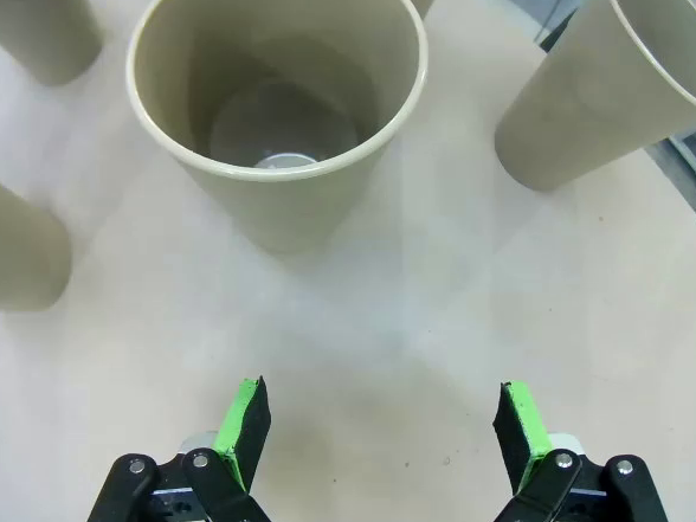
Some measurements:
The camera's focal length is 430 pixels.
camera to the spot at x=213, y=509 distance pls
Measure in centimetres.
7.5

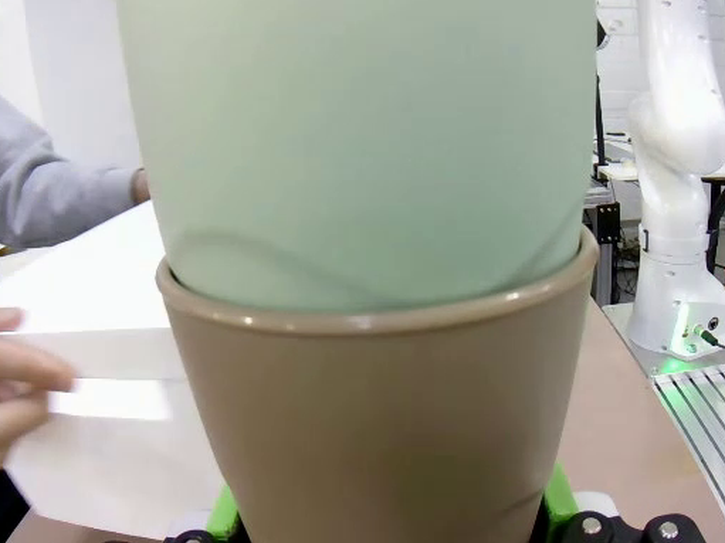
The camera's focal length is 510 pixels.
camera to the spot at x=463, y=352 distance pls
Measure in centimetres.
7.1

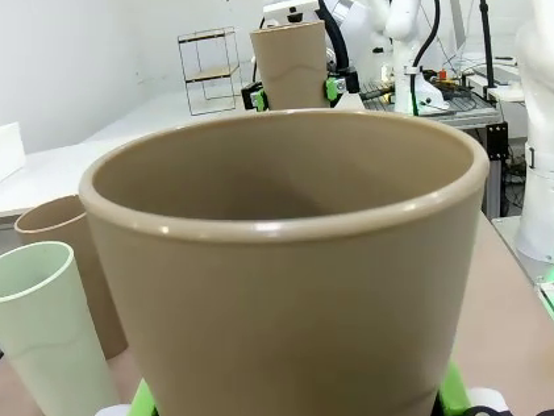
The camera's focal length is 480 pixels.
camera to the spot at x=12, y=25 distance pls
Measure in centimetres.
179.7

